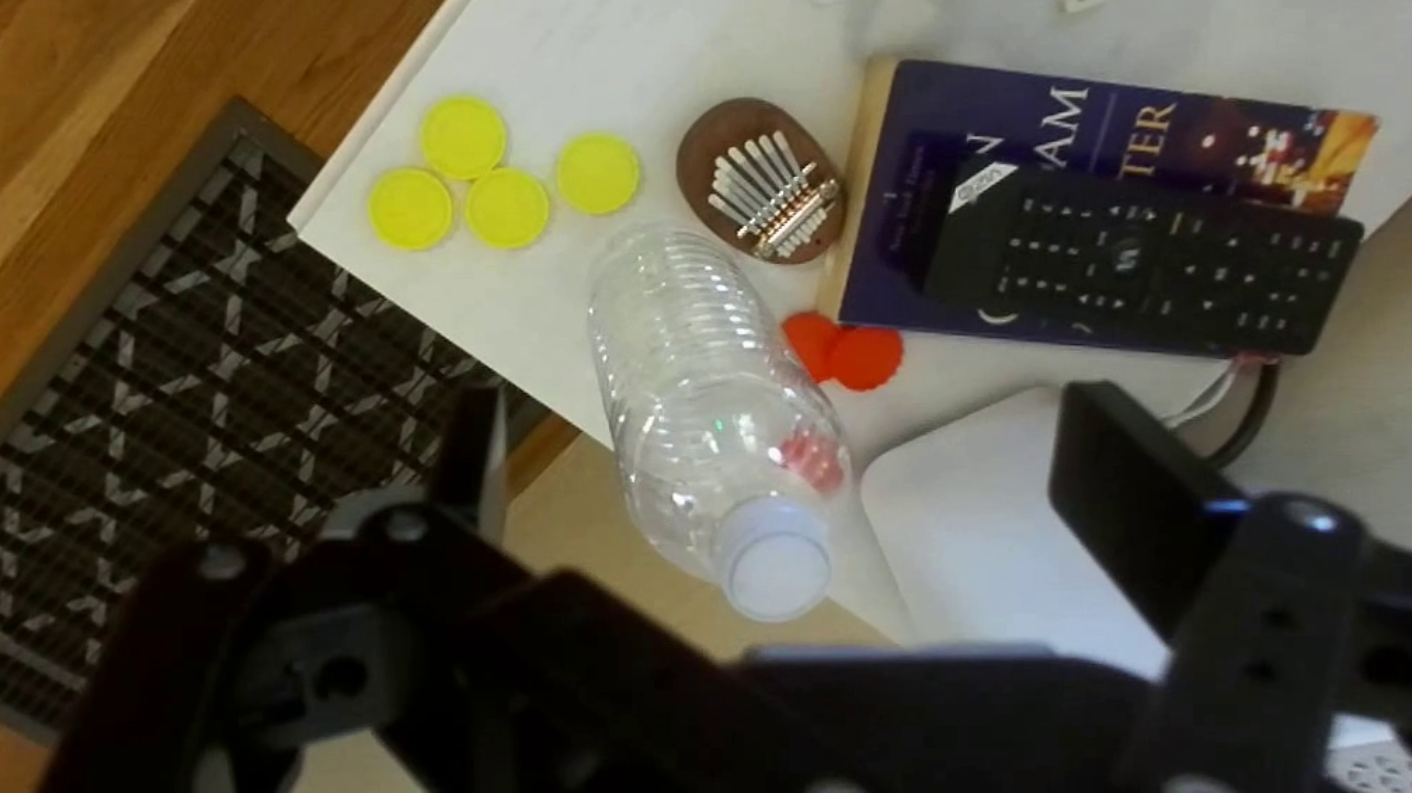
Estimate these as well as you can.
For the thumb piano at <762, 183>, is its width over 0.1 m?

No.

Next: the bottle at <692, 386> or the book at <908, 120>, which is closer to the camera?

bottle

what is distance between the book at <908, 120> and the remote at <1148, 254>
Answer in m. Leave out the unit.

0.10

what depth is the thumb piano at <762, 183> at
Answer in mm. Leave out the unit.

383

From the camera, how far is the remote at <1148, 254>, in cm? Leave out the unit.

37

